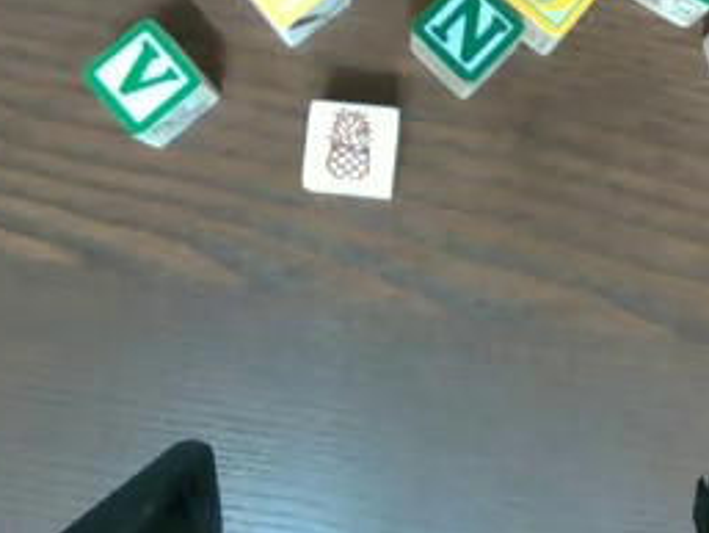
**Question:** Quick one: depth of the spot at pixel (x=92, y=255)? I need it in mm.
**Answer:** 339

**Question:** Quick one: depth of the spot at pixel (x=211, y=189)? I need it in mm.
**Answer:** 336

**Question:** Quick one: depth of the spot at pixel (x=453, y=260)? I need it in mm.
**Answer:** 332

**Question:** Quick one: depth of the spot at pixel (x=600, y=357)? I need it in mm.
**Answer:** 330

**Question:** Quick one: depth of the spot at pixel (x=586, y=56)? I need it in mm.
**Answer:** 328

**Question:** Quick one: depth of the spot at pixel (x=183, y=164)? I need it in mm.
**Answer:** 337

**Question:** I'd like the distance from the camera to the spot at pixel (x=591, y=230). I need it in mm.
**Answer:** 329

